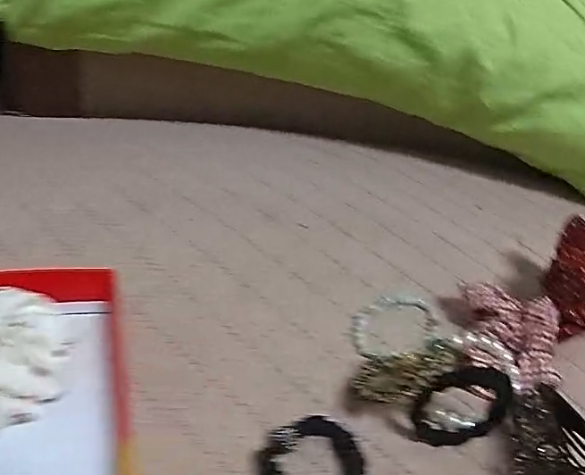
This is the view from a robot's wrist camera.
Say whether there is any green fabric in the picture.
Yes, there is.
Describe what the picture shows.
Several hair ties and other small accessories lie on a pale pinkish surface near a red-edged box holding something white, with bright green fabric behind them.
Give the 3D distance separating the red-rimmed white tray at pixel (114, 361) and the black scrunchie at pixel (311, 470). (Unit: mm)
109
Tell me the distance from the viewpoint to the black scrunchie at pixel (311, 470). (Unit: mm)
244
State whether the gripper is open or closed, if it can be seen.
The gripper can't be clearly seen.
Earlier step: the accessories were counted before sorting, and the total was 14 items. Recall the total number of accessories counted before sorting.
14 items
